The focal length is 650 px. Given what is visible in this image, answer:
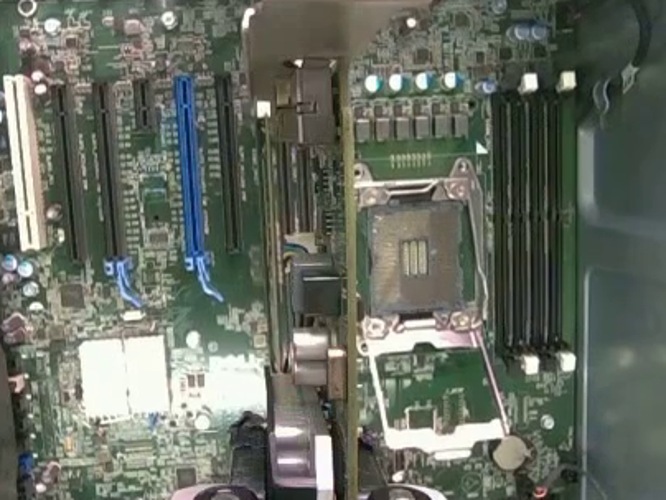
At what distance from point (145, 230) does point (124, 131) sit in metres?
0.05

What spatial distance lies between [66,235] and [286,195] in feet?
0.38

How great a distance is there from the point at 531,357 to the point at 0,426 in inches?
10.60

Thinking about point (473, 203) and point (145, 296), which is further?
point (473, 203)

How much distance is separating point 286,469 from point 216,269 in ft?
0.75

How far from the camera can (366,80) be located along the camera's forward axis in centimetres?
33.3

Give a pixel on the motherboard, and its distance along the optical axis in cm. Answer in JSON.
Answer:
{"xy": [73, 322], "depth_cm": 33.0}

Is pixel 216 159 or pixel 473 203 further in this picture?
pixel 473 203

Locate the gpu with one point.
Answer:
(305, 287)

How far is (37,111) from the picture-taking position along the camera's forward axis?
1.027 feet

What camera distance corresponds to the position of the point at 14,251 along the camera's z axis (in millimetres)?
319

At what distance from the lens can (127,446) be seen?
0.34 metres

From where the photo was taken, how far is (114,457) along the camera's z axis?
34.2cm

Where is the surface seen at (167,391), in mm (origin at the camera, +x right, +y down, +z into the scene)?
(-88, 75, 337)

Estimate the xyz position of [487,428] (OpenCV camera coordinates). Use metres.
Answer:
(0.074, 0.087, 0.324)

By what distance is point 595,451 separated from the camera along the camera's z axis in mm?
366

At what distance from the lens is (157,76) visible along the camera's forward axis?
321 millimetres

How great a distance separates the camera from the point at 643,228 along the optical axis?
1.030 feet

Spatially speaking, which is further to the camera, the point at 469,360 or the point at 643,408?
the point at 469,360
